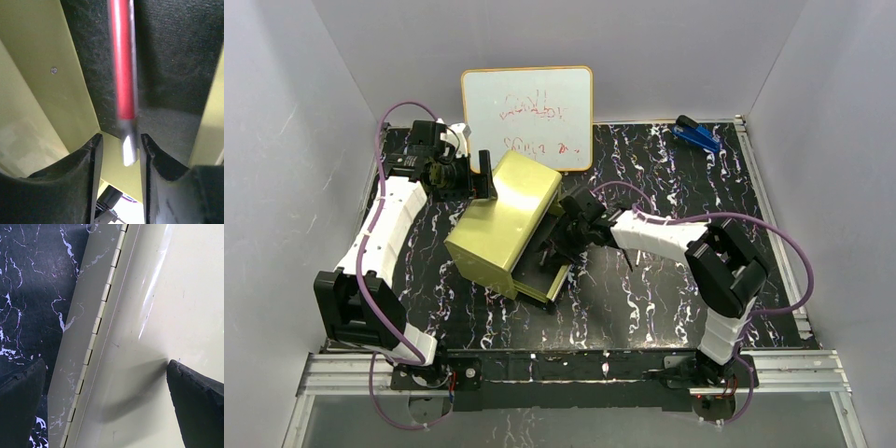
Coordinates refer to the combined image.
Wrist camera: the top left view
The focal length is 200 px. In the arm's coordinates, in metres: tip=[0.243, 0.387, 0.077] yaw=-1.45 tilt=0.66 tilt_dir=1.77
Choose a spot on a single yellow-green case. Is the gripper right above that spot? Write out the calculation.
Single yellow-green case: at (17, 93)
Where the gripper would land: (129, 129)
Error right in the picture ≈ -0.051 m
Error up in the picture ≈ 0.041 m
Picture right, in the arm's axes = (cos(yaw), sin(yaw)) = (cos(-1.45), sin(-1.45)) = (0.121, -0.993)
Picture up, in the arm's axes = (-sin(yaw), cos(yaw)) = (0.993, 0.121)
Move = error right × picture right + error up × picture up = -0.051 × (0.121, -0.993) + 0.041 × (0.993, 0.121) = (0.035, 0.056) m
Goal = tip + move = (0.243, 0.387) + (0.035, 0.056) = (0.278, 0.443) m
Length of the move = √(0.035² + 0.056²) = 0.066 m
Lined up (within 0.02 m)? 0.066 ≥ 0.02, so no
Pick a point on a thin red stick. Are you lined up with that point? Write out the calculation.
Thin red stick: at (123, 61)
Where the gripper would land: (129, 129)
Error right in the picture ≈ -0.013 m
Error up in the picture ≈ 0.049 m
Picture right, in the arm's axes = (cos(yaw), sin(yaw)) = (cos(-1.45), sin(-1.45)) = (0.121, -0.993)
Picture up, in the arm's axes = (-sin(yaw), cos(yaw)) = (0.993, 0.121)
Move = error right × picture right + error up × picture up = -0.013 × (0.121, -0.993) + 0.049 × (0.993, 0.121) = (0.047, 0.019) m
Goal = tip + move = (0.243, 0.387) + (0.047, 0.019) = (0.290, 0.406) m
Length of the move = √(0.047² + 0.019²) = 0.051 m
Lined up (within 0.02 m)? 0.051 ≥ 0.02, so no
